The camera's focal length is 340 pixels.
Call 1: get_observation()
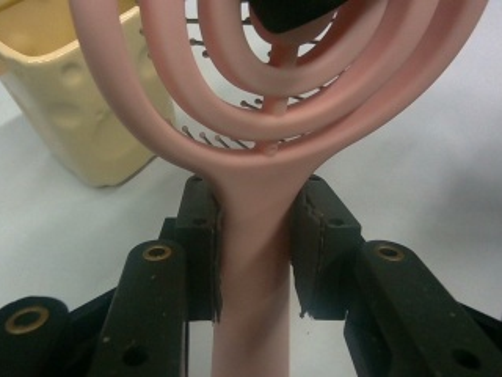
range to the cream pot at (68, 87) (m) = 0.162
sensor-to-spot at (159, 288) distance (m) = 0.061
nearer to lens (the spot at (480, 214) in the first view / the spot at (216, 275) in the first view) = spot at (216, 275) in the first view
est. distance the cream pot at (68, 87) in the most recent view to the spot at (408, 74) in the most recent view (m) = 0.156
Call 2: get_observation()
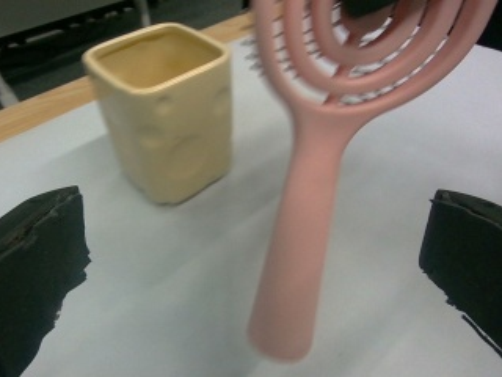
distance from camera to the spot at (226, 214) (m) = 0.277
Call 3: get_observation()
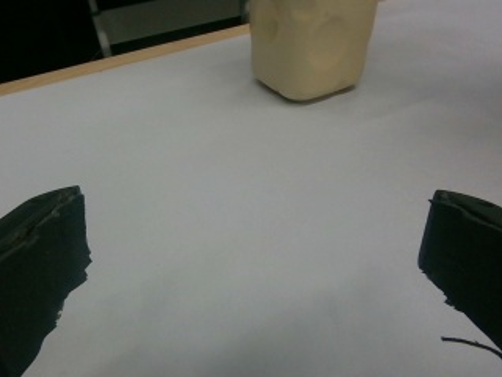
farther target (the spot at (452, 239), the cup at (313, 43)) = cup at (313, 43)
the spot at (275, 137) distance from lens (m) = 0.263
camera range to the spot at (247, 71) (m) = 0.357
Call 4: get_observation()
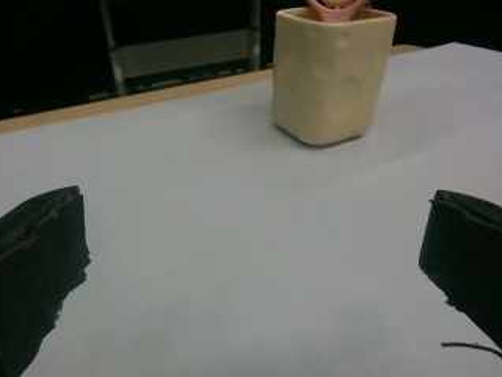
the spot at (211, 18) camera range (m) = 1.727
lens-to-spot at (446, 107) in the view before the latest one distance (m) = 0.290
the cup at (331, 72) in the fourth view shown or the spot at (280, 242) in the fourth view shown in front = spot at (280, 242) in the fourth view shown
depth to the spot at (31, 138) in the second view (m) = 0.332
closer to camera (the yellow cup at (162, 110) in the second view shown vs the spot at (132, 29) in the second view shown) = yellow cup at (162, 110) in the second view shown
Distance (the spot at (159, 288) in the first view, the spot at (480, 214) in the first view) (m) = 0.249
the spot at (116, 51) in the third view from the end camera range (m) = 0.243
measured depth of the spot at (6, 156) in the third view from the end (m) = 0.314
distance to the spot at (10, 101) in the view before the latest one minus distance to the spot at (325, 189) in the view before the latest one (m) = 0.106
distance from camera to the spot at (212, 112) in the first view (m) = 0.063
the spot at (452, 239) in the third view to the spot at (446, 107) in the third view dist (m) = 0.247
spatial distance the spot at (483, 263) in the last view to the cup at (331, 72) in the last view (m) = 0.238
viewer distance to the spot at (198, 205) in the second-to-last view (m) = 0.210
